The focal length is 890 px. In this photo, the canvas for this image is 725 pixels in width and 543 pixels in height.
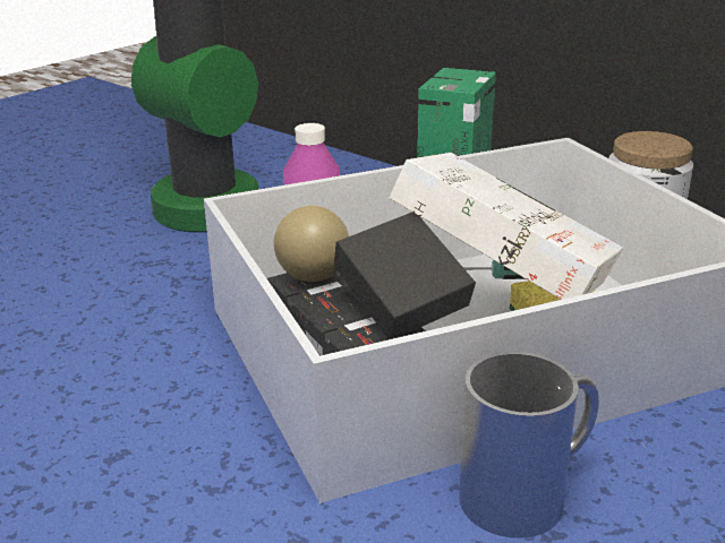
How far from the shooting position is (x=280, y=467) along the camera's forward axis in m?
0.670

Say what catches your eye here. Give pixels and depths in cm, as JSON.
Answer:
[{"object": "mug", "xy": [519, 445], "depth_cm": 56.9}, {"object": "box", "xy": [506, 224], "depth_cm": 70.2}, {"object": "ball", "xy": [308, 242], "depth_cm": 74.0}]

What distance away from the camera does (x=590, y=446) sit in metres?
0.691

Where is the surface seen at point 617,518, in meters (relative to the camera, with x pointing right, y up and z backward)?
(0.177, -0.172, -0.622)

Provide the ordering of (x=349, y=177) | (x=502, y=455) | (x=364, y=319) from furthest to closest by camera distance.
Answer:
(x=349, y=177) > (x=364, y=319) > (x=502, y=455)

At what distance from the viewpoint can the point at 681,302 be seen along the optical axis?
0.692 m

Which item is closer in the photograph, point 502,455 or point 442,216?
point 502,455

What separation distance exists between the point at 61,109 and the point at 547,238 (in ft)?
3.445

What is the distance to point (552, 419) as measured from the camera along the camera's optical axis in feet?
1.845

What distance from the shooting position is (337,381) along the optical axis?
0.594 meters

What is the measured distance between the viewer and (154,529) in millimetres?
612

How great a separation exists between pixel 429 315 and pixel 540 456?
16.2 centimetres

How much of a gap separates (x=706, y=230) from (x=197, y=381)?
463 millimetres

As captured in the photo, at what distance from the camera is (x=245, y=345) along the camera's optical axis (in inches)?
30.53

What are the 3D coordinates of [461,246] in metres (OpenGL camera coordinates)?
(0.107, 0.027, -0.959)

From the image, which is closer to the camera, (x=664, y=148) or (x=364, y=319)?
(x=364, y=319)

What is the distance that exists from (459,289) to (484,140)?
15.31 inches

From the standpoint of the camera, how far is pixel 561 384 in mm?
608
